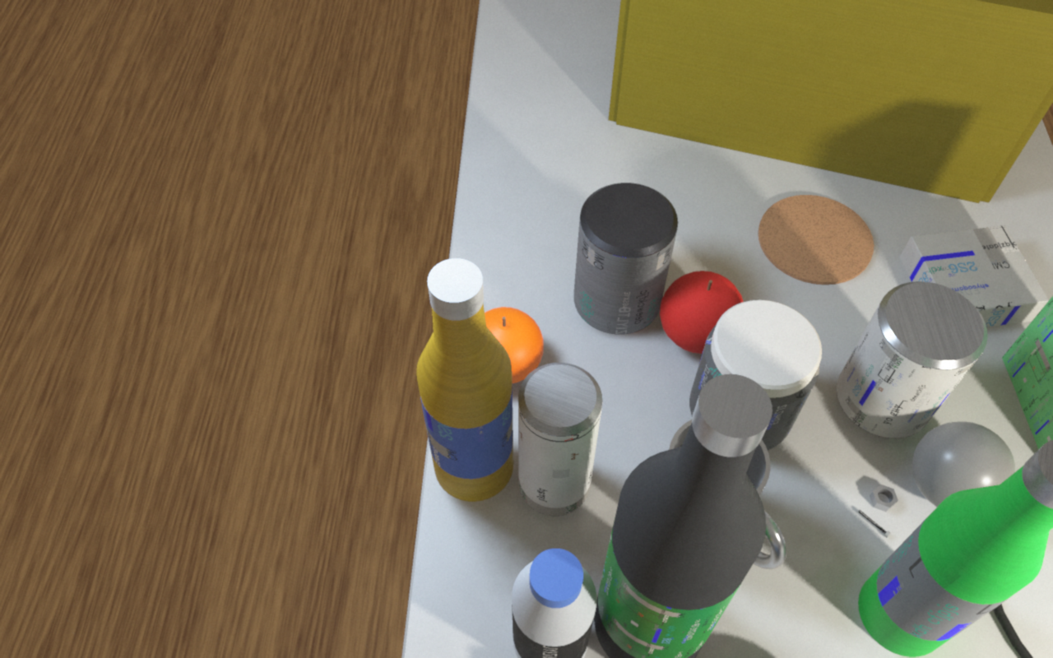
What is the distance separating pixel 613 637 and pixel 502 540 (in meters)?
0.117

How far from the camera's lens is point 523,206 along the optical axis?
0.830 m

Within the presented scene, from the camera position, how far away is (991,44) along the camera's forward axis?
0.706 meters

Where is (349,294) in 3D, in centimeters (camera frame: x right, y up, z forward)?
(-33.8, 6.5, 172.3)

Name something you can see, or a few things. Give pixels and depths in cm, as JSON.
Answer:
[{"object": "can", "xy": [623, 257], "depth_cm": 66.2}, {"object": "nut", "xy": [888, 493], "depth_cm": 66.8}]

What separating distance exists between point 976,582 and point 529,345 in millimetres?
336

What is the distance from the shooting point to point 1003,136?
0.769 metres

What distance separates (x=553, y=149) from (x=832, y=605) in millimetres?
477

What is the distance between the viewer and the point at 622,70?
0.834 m

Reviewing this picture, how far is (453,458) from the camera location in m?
0.611

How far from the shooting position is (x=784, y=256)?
0.793m

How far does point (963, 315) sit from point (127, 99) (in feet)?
6.260

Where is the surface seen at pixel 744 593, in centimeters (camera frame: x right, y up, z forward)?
(15.2, -18.4, 63.0)

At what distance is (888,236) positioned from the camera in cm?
81.1

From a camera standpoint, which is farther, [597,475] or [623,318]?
[623,318]

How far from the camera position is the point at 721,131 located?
0.856m

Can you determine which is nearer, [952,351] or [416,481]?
[952,351]
